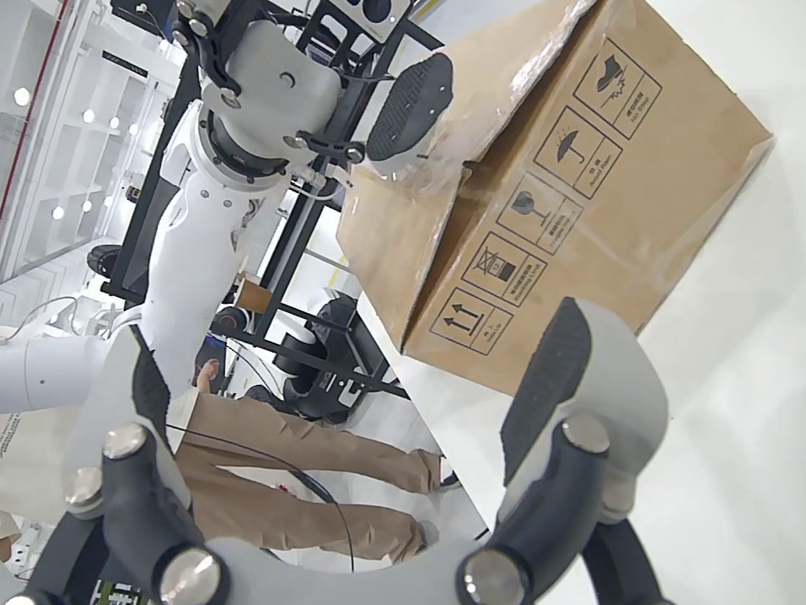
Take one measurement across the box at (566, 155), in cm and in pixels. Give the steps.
Real size ~ 24.2 cm
Edges: (421, 359), (663, 20)
Size in pixels = sqrt((663 - 421)**2 + (359 - 20)**2) = 417 px
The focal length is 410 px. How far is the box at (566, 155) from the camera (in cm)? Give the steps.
Depth = focal length * real size / size in pixels = 410 * 24.2 / 417 = 23.8 cm
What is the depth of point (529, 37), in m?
0.247
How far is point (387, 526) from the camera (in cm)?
97.4
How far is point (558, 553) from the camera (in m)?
0.061
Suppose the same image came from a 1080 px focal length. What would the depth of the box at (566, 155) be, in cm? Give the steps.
Depth = focal length * real size / size in pixels = 1080 * 24.2 / 417 = 62.7 cm
